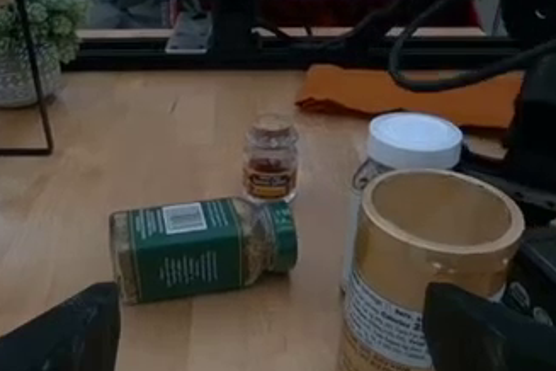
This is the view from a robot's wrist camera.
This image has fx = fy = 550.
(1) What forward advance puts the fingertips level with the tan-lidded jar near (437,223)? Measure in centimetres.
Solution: 11.5cm from the fingertips.
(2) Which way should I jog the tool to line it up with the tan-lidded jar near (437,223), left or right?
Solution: Right for the tan-lidded jar near (437,223).
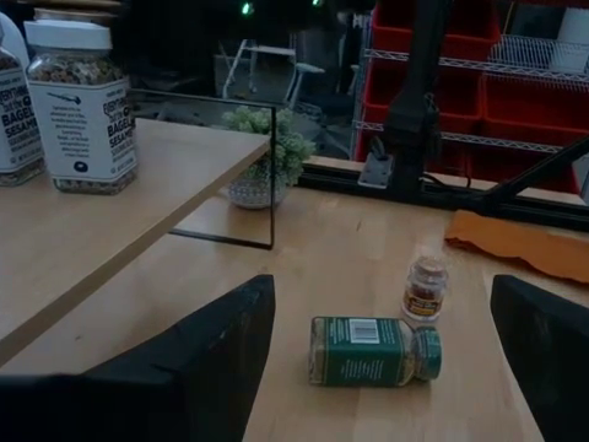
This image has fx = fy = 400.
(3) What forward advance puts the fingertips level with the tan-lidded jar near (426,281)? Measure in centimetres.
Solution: 25.8cm from the fingertips.
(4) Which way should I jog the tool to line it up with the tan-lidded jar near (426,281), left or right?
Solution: Right for the tan-lidded jar near (426,281).
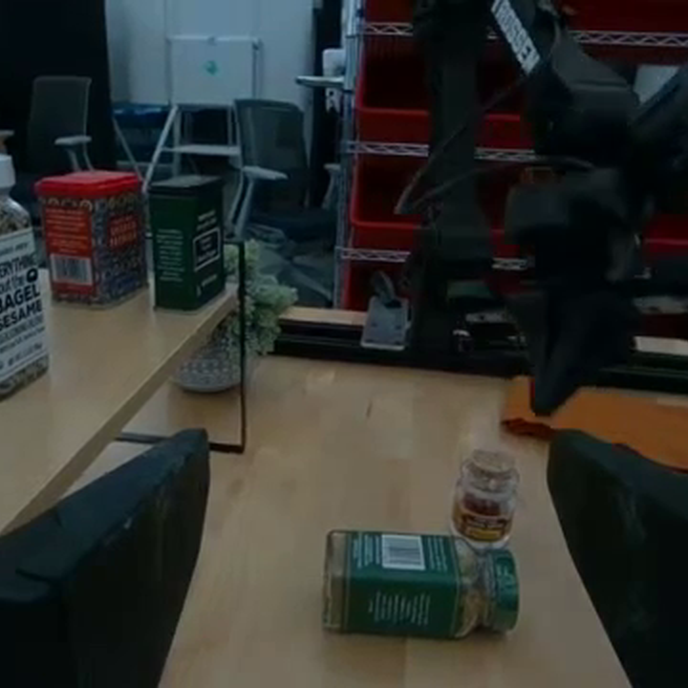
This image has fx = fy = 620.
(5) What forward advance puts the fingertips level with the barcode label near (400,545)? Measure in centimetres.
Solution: 20.0cm from the fingertips.
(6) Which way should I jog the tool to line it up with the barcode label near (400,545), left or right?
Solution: Right for the barcode label near (400,545).
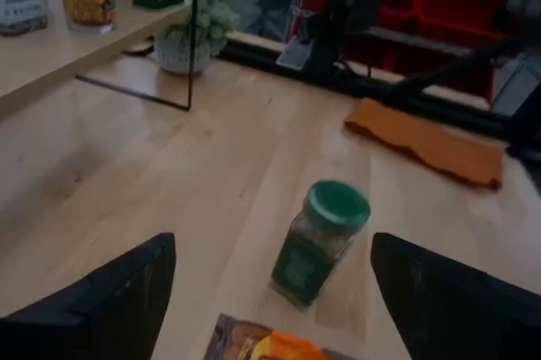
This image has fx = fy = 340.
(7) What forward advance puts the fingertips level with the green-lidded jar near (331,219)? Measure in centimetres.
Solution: 10.4cm from the fingertips.
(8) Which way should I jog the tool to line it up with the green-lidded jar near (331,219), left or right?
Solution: Right for the green-lidded jar near (331,219).
